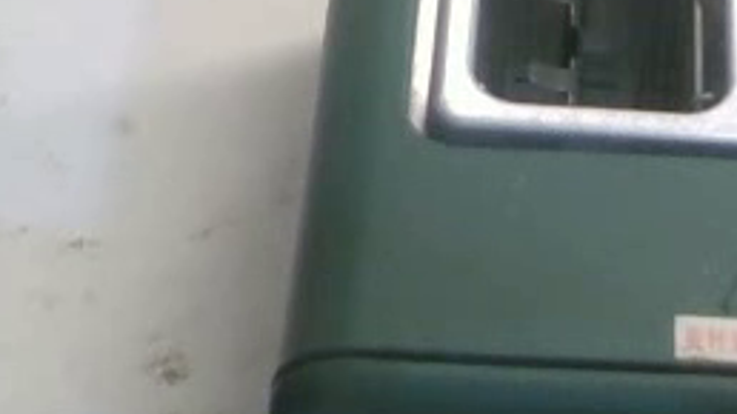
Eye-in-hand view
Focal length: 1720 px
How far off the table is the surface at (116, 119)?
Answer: 0 inches
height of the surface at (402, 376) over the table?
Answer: 6 inches
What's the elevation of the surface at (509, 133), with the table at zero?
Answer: 6 inches
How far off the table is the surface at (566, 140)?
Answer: 6 inches
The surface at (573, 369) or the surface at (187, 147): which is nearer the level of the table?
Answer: the surface at (187, 147)
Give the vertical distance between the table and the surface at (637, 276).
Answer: 6 inches
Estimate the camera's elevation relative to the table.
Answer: 13 inches
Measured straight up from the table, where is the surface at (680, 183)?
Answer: 6 inches
